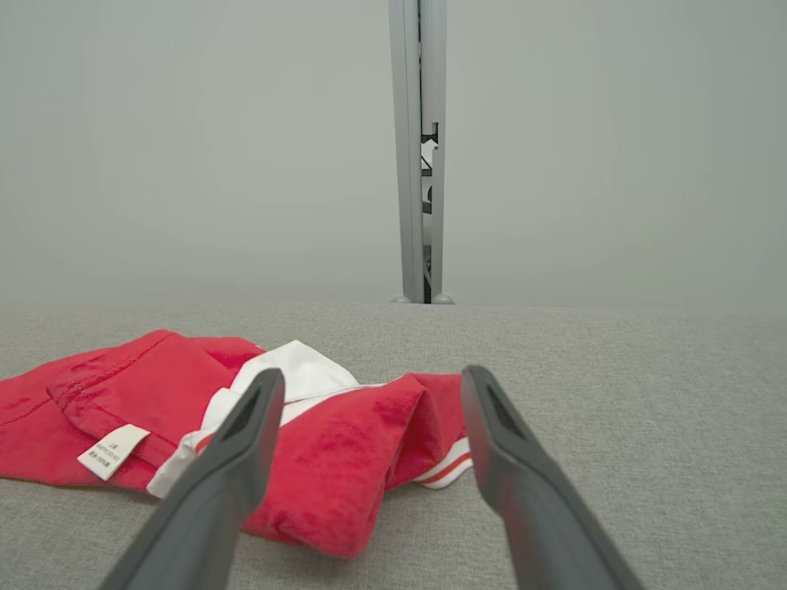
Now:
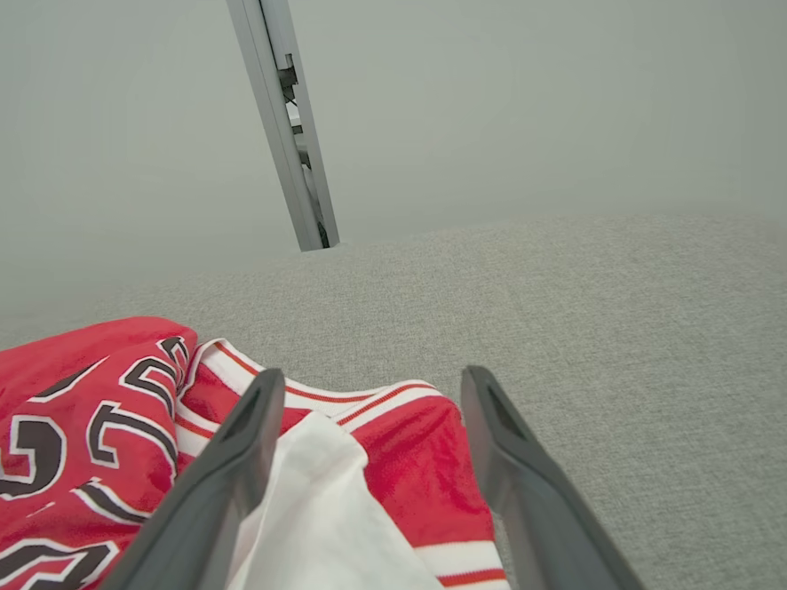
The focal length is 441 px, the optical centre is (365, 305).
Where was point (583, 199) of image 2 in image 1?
[696, 298]
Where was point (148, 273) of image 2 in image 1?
[261, 289]
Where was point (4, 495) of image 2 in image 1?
hidden
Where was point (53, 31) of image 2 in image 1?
[238, 72]
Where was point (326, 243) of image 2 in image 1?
[427, 292]
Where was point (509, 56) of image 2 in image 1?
[646, 152]
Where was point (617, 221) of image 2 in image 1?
[747, 337]
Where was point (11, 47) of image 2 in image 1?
[200, 80]
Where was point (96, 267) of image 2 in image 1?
[218, 275]
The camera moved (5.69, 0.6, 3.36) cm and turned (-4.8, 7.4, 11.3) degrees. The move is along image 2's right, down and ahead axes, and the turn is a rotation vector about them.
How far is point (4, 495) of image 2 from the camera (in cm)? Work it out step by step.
Match in image 1: hidden, so can't triangulate
Depth by eye ≈ 16.9 cm
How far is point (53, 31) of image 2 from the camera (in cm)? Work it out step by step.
Match in image 1: (238, 72)
Lens distortion: too large to triangulate
Depth by eye ≈ 49.7 cm
